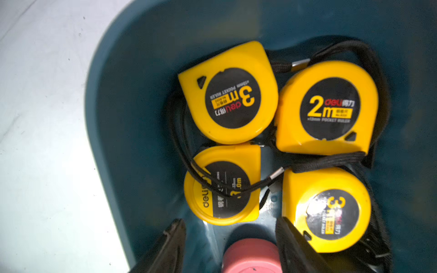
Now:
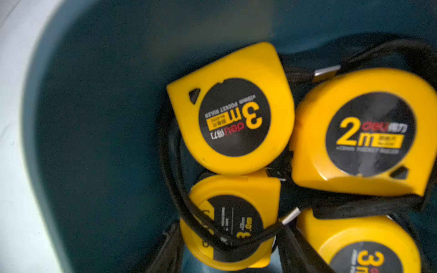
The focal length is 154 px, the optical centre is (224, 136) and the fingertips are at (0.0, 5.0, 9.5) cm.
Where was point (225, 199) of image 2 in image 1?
[219, 165]
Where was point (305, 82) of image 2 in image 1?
[285, 71]
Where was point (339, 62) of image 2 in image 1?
[309, 56]
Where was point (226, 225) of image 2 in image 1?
[221, 186]
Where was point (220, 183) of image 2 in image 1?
[215, 152]
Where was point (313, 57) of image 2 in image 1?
[290, 53]
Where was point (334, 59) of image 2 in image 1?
[306, 54]
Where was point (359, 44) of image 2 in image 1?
[323, 43]
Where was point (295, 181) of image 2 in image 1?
[278, 148]
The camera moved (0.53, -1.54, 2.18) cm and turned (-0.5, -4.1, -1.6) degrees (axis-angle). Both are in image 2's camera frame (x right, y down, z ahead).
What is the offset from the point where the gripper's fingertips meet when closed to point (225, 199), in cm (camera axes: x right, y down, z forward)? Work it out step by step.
Match in image 1: (219, 165)
Lens distortion: small
Corrected for the turn = (219, 165) rotated by (0.5, 4.1, 1.6) degrees = (229, 164)
Disparity in y = 164 − 199 = -35 px
Pixels from centre = 164 − 136 = 28 px
Depth = (focal length × move down − pixels from centre × move ahead) ÷ disparity = (154 × (-1.54) − 28 × 2.18) ÷ (-35) = (-237.16 − 61.04) ÷ (-35) = -298.2 ÷ (-35) = 8.5 cm
Right of the camera ≈ 0.0 cm
Down from the camera ≈ 3.3 cm
Offset = (right, down, depth) − fingertips = (0.0, 3.3, 8.5) − (0.0, 5.0, 9.5) = (0.0, -1.7, -1.0) cm
Between the fingers? no
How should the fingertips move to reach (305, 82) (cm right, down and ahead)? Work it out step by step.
Match in image 1: (285, 71)
Lens distortion: small, but non-square pixels can throw off triangulation
Depth ≈ 8.1 cm
Right of the camera = (x − centre x) × depth ÷ focal length = (305 − 224) × 8.1 ÷ 154 = 4.3 cm
Down from the camera = (y − centre y) × depth ÷ focal length = (82 − 136) × 8.1 ÷ 154 = -2.8 cm
Offset = (right, down, depth) − fingertips = (4.3, -2.8, 8.1) − (0.0, 5.0, 9.5) = (4.3, -7.8, -1.4) cm
Between the fingers? no
